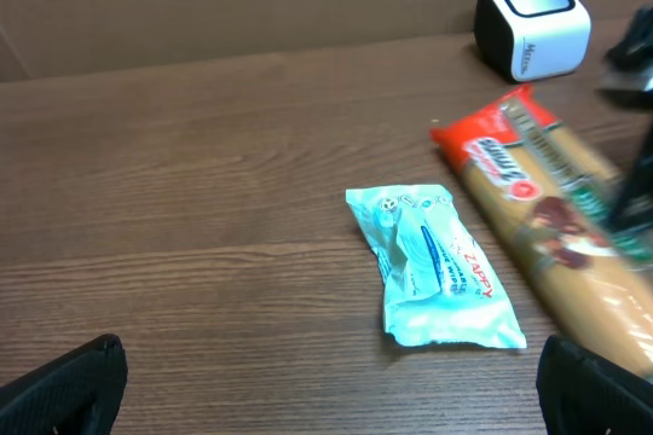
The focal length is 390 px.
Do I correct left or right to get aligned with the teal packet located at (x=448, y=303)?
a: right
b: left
a
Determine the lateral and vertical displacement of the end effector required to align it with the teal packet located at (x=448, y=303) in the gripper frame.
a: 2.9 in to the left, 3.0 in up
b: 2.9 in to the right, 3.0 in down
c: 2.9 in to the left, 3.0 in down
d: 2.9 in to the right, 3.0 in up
b
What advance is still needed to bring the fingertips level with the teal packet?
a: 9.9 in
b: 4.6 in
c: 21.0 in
b
